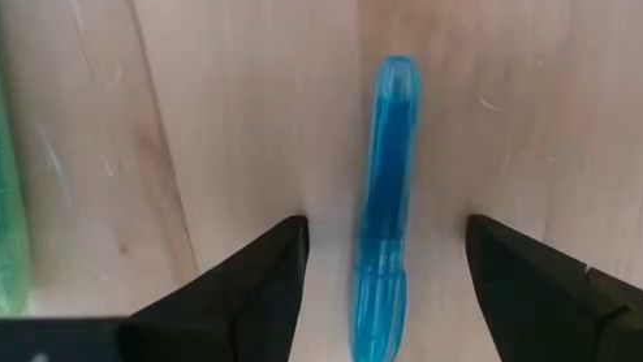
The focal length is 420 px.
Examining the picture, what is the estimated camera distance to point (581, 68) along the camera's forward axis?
90 mm

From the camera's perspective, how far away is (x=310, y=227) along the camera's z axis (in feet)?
0.35

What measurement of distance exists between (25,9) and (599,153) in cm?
13.2

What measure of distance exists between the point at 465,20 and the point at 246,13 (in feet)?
0.15

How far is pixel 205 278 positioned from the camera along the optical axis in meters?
0.07

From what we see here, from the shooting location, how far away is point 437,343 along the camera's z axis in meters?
0.12

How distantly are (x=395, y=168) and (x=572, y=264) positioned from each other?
0.04 metres

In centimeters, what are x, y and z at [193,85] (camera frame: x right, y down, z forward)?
(-2.8, -2.1, 9.3)

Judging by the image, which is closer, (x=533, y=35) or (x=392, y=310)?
(x=533, y=35)

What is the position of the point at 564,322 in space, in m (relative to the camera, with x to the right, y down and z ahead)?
(0.039, 0.023, 0.065)

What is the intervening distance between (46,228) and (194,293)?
63 mm

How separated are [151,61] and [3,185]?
44 millimetres

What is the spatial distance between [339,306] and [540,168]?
64 millimetres

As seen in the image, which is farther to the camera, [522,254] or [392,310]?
[392,310]

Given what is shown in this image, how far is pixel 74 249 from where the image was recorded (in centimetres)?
11.1

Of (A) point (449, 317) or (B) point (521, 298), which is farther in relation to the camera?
(A) point (449, 317)

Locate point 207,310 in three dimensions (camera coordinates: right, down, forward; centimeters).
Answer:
(-1.6, 1.9, 6.2)

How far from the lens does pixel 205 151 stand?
3.91 inches

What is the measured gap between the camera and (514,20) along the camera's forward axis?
0.283 feet

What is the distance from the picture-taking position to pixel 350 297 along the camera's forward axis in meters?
0.12

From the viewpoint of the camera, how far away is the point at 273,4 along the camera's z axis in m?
0.09
